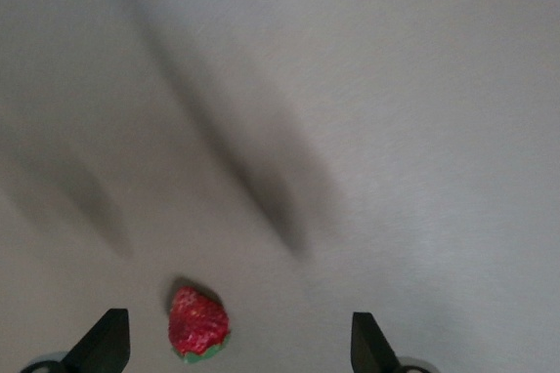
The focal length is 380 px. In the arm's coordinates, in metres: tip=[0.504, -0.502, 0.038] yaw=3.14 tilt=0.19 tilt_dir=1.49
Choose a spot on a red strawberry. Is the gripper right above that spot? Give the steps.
Red strawberry: pixel (197, 320)
Spot straight below the gripper: (246, 287)
Error right in the picture ≈ -0.025 m
Error up in the picture ≈ -0.011 m
Picture right, in the arm's axes = (cos(yaw), sin(yaw)) = (cos(3.14), sin(3.14)) = (-1.000, 0.002)
Picture up, in the arm's axes = (-sin(yaw), cos(yaw)) = (-0.002, -1.000)
Move = error right * picture right + error up * picture up = -0.025 * (-1.000, 0.002) + (-0.011) * (-0.002, -1.000) = (0.025, 0.011) m
New position = tip + move = (0.504, -0.502) + (0.025, 0.011) = (0.529, -0.491) m
Distance to move = sqrt(0.025^2 + 0.011^2) = 0.027 m
Lined up (within 0.02 m)? 0.027 >= 0.02, so no
